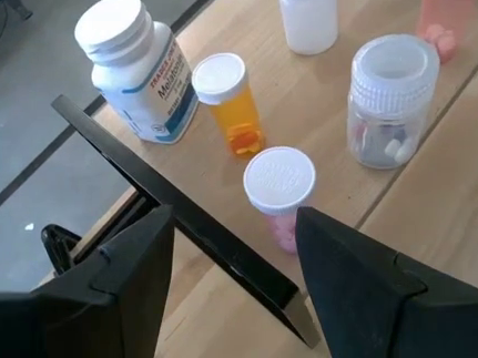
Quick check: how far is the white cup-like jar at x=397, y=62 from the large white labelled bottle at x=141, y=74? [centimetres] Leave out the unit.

12.1

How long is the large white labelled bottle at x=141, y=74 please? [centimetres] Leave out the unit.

9.0

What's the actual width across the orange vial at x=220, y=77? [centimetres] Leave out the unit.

2.3

